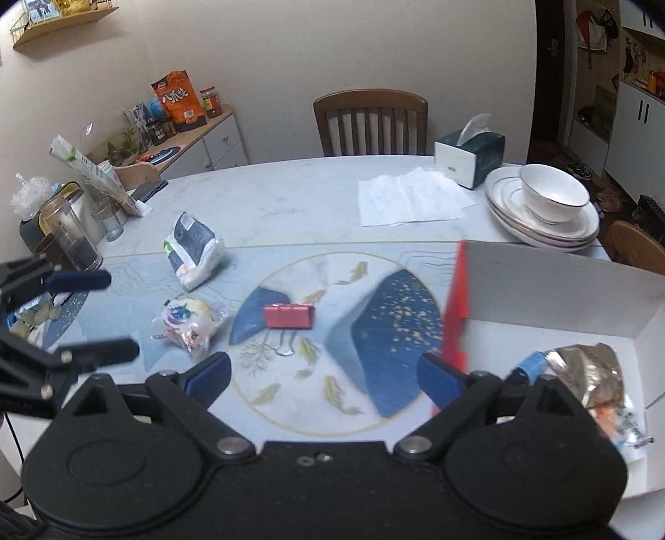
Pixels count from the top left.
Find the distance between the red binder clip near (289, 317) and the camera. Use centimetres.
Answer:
34.0 cm
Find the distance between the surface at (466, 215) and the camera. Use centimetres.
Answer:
44.7 cm
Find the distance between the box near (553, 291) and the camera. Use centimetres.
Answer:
25.1 cm
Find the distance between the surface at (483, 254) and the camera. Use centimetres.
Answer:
25.3 cm
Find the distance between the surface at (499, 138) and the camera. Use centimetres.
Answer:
48.3 cm
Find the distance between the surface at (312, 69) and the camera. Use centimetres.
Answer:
100.8 cm
